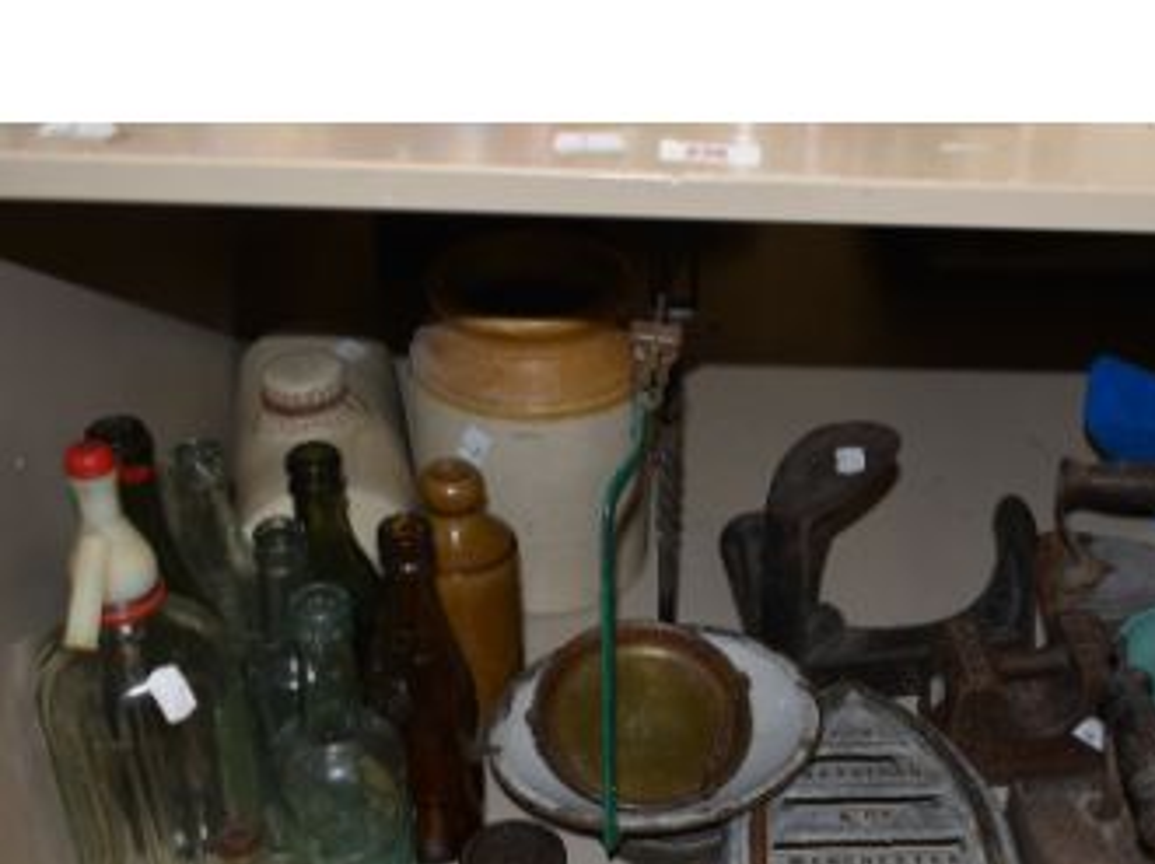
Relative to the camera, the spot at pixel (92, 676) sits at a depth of 152.9 centimetres.
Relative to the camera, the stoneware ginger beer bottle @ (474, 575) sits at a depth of 167.4 centimetres.
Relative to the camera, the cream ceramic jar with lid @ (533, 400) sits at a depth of 173.3 centimetres.
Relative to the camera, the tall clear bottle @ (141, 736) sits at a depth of 156.9 centimetres.
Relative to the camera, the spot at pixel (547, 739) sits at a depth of 169.0 centimetres.
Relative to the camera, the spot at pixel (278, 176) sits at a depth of 132.0 centimetres.
